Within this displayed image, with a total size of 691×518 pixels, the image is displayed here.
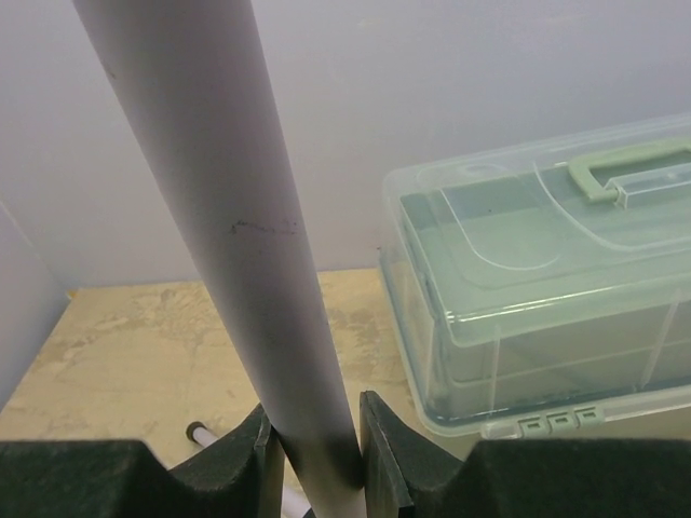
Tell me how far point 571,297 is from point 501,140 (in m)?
0.273

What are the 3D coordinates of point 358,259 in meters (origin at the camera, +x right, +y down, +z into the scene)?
(0.017, 0.001, 0.624)

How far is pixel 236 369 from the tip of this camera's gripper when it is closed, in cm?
41.5

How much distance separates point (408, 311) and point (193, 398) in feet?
0.919

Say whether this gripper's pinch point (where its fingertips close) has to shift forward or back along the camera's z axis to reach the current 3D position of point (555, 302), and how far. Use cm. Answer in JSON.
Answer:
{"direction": "forward", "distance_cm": 14.3}

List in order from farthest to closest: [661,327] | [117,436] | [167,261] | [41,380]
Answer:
[167,261]
[41,380]
[117,436]
[661,327]

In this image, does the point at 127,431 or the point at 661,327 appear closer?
the point at 661,327

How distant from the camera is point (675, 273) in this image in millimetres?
295

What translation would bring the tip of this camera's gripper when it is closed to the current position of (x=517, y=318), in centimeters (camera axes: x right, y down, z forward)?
(11.2, -0.1, 14.3)

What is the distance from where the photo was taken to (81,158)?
54.3cm

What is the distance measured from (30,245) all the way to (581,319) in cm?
67.4

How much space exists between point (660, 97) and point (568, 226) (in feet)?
0.844

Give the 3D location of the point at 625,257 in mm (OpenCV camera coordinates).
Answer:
(180, -1, 304)

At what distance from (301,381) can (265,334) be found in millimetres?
16

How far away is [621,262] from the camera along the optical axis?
0.990ft

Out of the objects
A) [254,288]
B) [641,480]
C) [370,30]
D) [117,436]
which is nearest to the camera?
[641,480]

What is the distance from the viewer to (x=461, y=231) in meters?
0.336

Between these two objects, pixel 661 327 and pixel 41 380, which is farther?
pixel 41 380

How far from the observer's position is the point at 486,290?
29.5 centimetres

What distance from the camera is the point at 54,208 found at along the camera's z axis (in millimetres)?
593

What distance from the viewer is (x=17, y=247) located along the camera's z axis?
60.7 centimetres

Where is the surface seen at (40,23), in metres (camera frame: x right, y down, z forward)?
(-0.300, -0.232, 0.449)

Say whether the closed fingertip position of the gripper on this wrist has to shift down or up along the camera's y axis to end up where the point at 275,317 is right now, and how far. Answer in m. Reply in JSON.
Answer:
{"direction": "up", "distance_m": 0.028}

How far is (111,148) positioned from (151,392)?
286mm

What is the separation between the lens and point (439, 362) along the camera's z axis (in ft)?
1.047

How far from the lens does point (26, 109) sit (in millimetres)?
507

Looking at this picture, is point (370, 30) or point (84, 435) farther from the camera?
point (84, 435)
